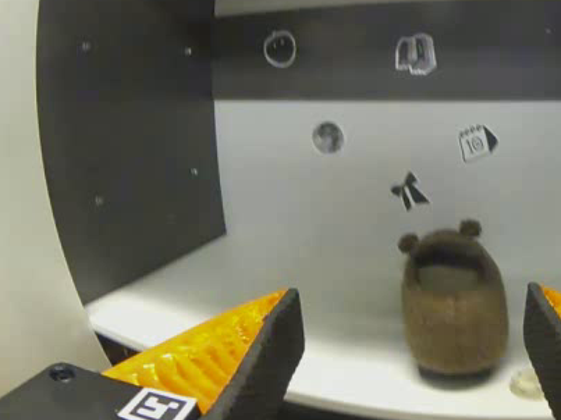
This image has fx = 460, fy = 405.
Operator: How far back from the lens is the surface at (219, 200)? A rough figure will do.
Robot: 61 cm
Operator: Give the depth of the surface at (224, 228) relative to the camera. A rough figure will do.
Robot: 62 cm
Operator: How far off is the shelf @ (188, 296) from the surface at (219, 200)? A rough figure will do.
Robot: 20 cm
